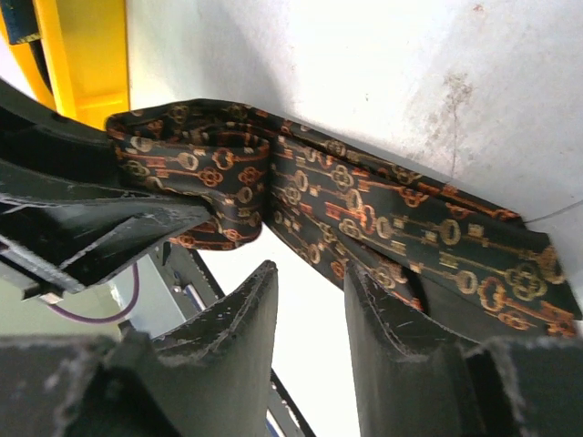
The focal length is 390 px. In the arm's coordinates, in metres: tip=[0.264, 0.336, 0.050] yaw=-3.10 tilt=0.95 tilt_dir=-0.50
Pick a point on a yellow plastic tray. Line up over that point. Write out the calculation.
Yellow plastic tray: at (84, 38)
Going straight down, the gripper lands at: (364, 240)
Gap right in the image ≈ -0.260 m
Gap up in the image ≈ 0.079 m
Image right, in the arm's axes = (cos(yaw), sin(yaw)) = (cos(-3.10), sin(-3.10)) = (-0.999, -0.042)
Image up, in the arm's axes = (-sin(yaw), cos(yaw)) = (0.042, -0.999)
Move = gap right · image right + gap up · image up = -0.260 · (-0.999, -0.042) + 0.079 · (0.042, -0.999) = (0.263, -0.068) m
Target = tip + move = (0.264, 0.336) + (0.263, -0.068) = (0.527, 0.268) m
Distance to move = √(0.263² + (-0.068)²) = 0.272 m
Lined up before the move (within 0.02 m)? 0.272 ≥ 0.02, so no
